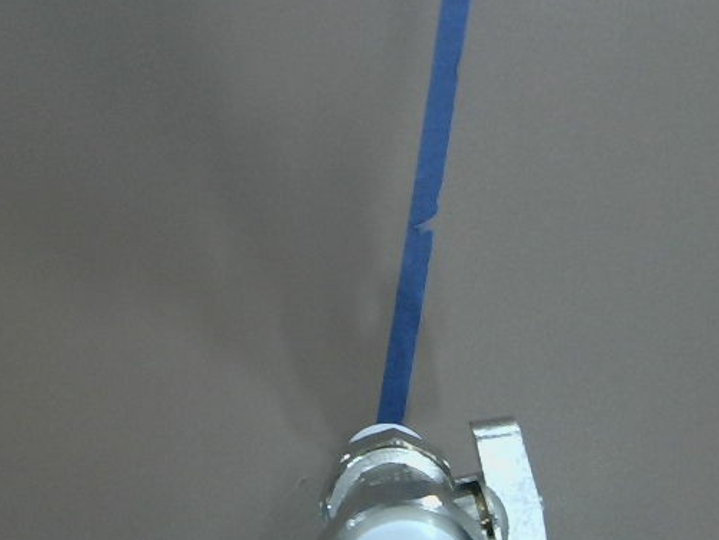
- Please tell me the depth of the spot at (88, 239) as seen from the camera.
- 23.9 cm
- The spot at (122, 131) and the spot at (395, 494): distance?
- 15.5 cm
- From the spot at (538, 214), how far is the spot at (88, 239)?
- 16.3 cm
- Which is further off, the spot at (395, 494) or the spot at (538, 214)?
- the spot at (538, 214)
- Determine the distance from the spot at (660, 375) to the spot at (101, 254).
- 21.1 cm
- Give me the depth of the spot at (101, 254).
- 24.0 cm
- Where along the depth axis is the spot at (122, 131), counting from the camera?
- 23.5 cm
- Work out how far the spot at (105, 32) is from the camera's viewpoint.
- 23.0 cm
